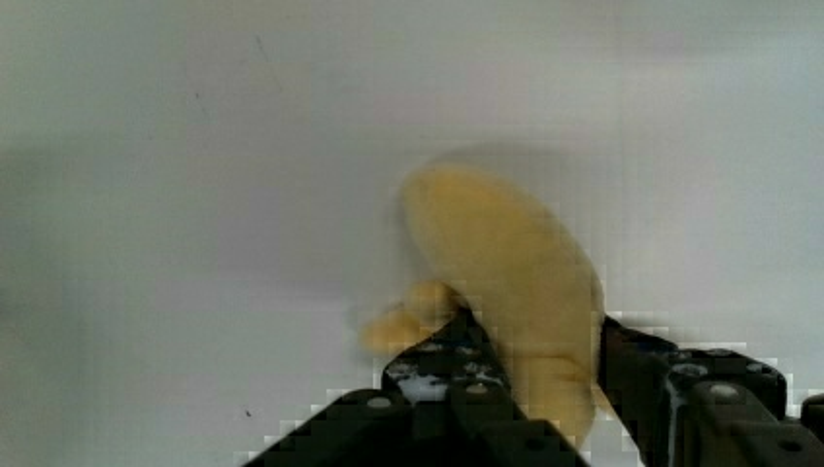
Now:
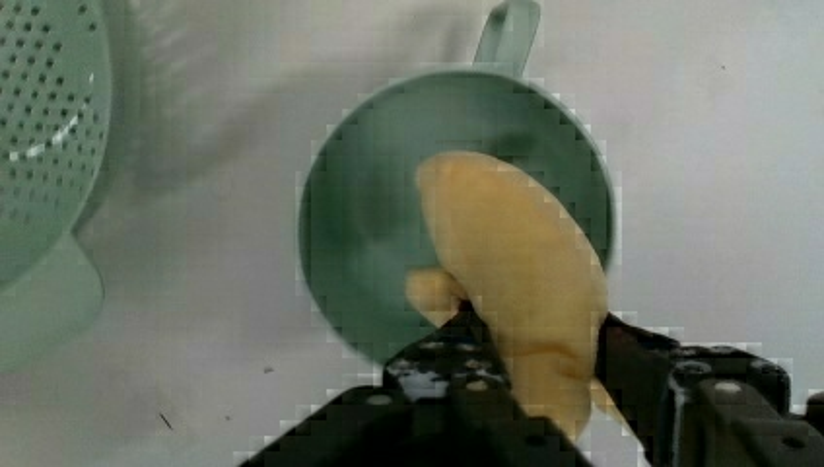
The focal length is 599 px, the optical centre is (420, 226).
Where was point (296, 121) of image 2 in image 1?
out of view
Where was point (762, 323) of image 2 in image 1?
out of view
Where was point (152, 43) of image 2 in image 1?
out of view
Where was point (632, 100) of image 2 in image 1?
out of view
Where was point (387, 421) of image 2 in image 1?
on the gripper
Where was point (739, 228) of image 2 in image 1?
out of view
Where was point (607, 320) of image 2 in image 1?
on the gripper
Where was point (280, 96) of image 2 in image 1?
out of view
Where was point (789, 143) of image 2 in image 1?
out of view
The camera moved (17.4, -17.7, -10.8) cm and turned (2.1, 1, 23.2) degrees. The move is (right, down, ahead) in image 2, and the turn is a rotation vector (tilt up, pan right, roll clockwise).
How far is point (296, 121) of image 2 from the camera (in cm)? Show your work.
In image 1: out of view, so can't triangulate
Depth by eye ≈ 30.5 cm
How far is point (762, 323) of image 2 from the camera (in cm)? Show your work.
In image 1: out of view, so can't triangulate
Depth by eye ≈ 27.2 cm
